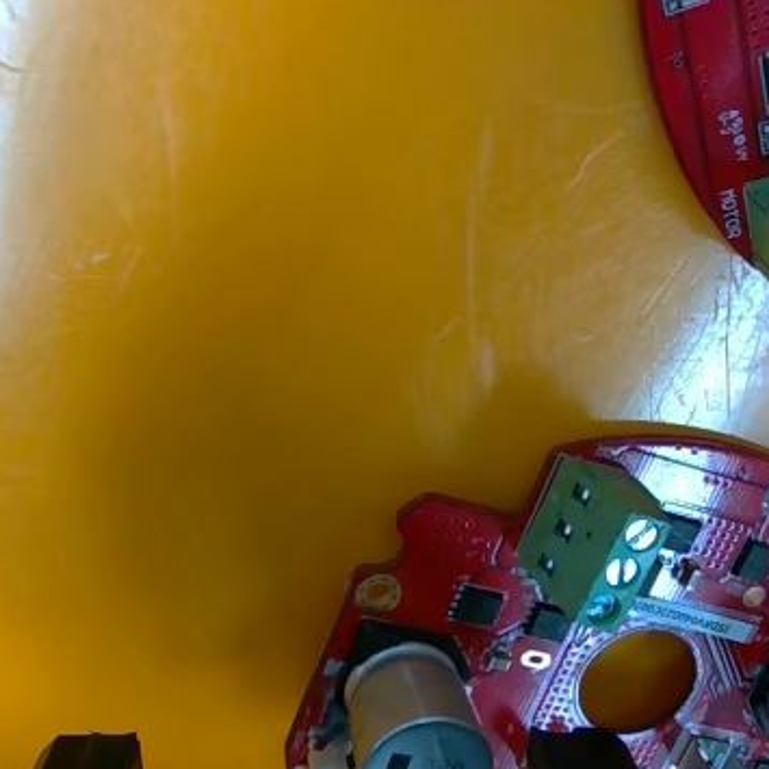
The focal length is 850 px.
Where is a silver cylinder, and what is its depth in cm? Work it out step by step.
Location: (416, 739)
Edges: (353, 751), (477, 720)
Span in the image = sqrt((477 - 353)**2 + (751 - 720)**2) = 128 px
True span ~ 1.5 cm
Depth = focal length * true span / span in the image = 850 * 1.5 / 128 = 10.0 cm
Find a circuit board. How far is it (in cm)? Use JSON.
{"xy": [750, 553], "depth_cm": 11.6}
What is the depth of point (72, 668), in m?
0.122
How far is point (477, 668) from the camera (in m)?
0.117
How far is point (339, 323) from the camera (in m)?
0.101
